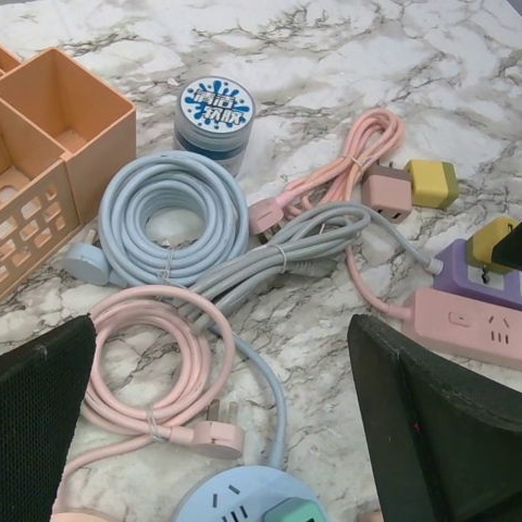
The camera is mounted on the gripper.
Operator: Which side of the pink power strip is its far side from the gripper, left or right, as the camera sees it?
Robot: right
Operator: If a perception system reported the plug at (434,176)'s side relative to the gripper in the camera view without error, which side would it report, left or right?
Robot: right
